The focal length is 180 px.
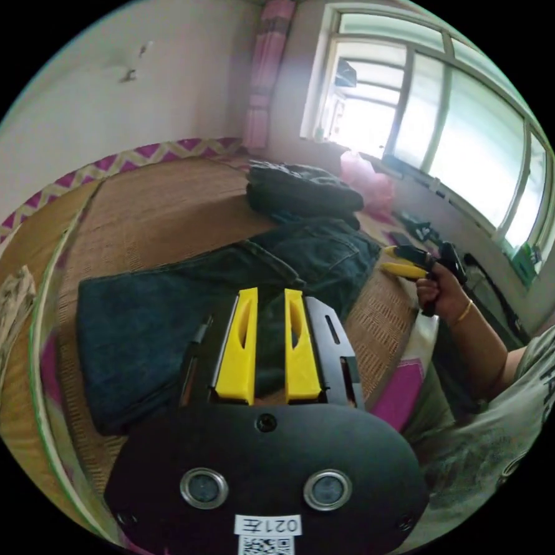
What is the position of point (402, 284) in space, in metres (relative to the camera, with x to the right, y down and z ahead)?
(0.326, 0.014, 0.393)

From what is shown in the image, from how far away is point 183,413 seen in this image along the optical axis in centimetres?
4.3

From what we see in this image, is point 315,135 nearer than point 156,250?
No

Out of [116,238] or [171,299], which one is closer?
[171,299]

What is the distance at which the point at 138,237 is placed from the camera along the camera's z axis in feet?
1.193

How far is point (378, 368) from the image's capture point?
0.761 feet

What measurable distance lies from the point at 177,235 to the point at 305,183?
0.372 metres

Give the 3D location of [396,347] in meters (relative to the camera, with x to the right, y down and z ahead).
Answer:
(0.219, 0.123, 0.264)

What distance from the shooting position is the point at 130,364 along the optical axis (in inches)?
6.43

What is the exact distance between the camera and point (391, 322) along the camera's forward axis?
11.81 inches

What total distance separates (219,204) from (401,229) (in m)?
0.841

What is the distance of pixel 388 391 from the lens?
20.9 cm

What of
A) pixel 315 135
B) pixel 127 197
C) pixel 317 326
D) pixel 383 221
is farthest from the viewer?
pixel 315 135

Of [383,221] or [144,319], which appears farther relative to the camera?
[383,221]

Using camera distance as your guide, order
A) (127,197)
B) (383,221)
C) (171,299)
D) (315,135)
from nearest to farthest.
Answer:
(171,299) < (127,197) < (383,221) < (315,135)

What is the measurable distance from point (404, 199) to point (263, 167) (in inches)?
36.67

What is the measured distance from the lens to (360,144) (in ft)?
3.393

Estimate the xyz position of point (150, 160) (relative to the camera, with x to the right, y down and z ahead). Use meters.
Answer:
(-1.091, -1.046, 1.095)

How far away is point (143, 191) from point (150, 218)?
0.352m

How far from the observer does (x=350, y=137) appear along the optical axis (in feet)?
3.467

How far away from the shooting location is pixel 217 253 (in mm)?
345

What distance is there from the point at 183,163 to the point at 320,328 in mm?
1560

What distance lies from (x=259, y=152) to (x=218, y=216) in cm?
145.4
